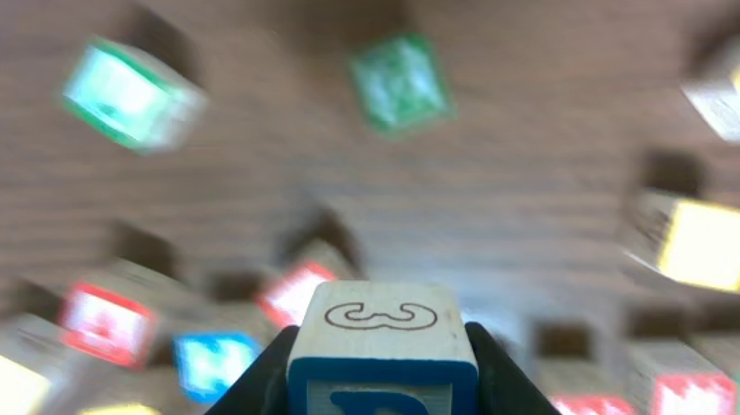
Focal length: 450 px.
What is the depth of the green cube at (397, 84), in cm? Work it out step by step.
Actual size: about 3.0 cm
Edges: (361, 98), (437, 70)
Size in pixels = sqrt((437 - 361)^2 + (98 - 70)^2) = 81 px
Distance = focal length * actual size / size in pixels = 450 * 3.0 / 81 = 16.7 cm
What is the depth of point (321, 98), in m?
0.20
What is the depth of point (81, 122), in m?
0.20
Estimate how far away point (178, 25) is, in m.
0.19
